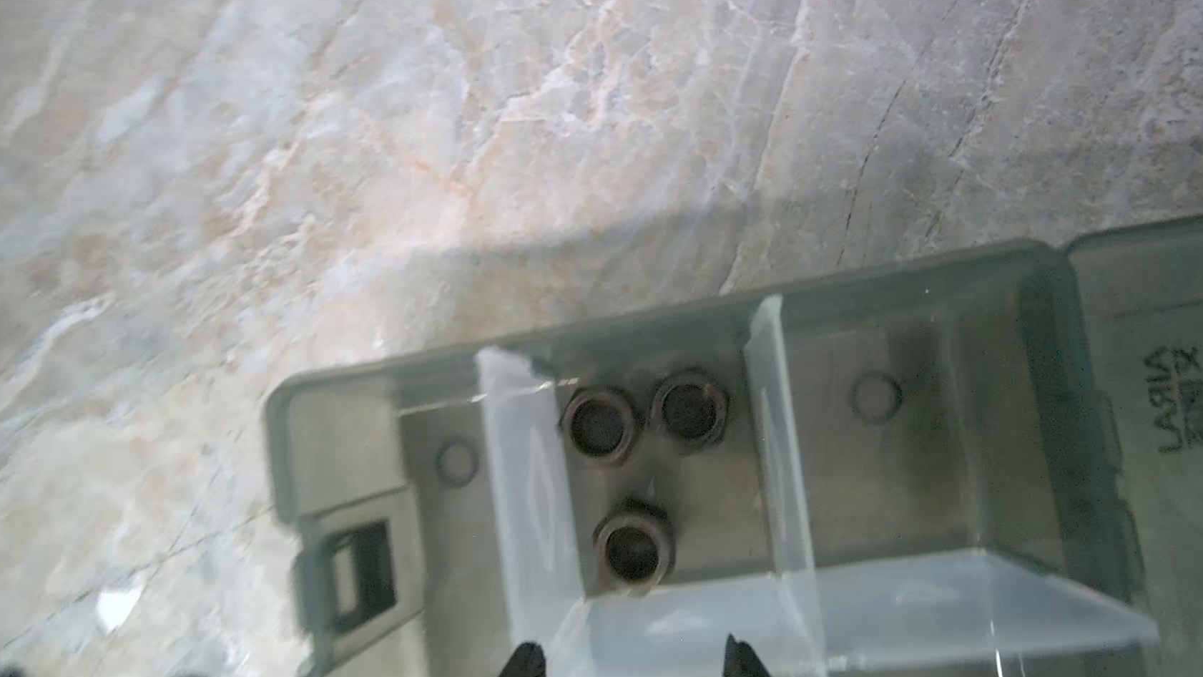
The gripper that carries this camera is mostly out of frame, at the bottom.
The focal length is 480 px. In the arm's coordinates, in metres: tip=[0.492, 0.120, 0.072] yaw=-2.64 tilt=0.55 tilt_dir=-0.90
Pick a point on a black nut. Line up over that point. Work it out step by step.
Black nut: pixel (689, 399)
Spot straight below the gripper: (635, 590)
Offset right in the image ≈ 0.016 m
Offset up in the image ≈ 0.054 m
Image right, in the arm's axes = (cos(yaw), sin(yaw)) = (cos(-2.64), sin(-2.64)) = (-0.877, -0.481)
Image up, in the arm's axes = (-sin(yaw), cos(yaw)) = (0.481, -0.877)
Move = offset right × image right + offset up × image up = 0.016 × (-0.877, -0.481) + 0.054 × (0.481, -0.877) = (0.012, -0.055) m
Goal = tip + move = (0.492, 0.120) + (0.012, -0.055) = (0.504, 0.065) m
Length of the move = √(0.012² + (-0.055)²) = 0.056 m
Lined up already (within 0.02 m)? 0.056 ≥ 0.02, so no
